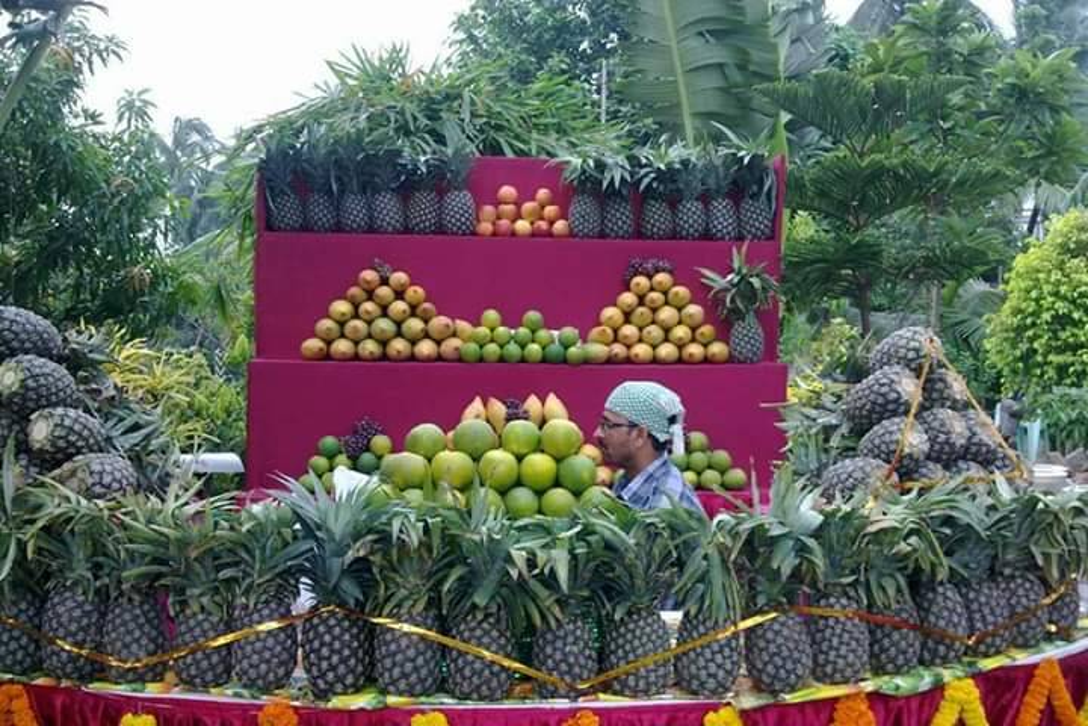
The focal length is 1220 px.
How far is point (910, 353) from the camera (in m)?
3.980
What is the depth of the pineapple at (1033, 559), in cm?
309.6
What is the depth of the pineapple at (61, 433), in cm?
323.2
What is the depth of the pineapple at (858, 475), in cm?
366.2
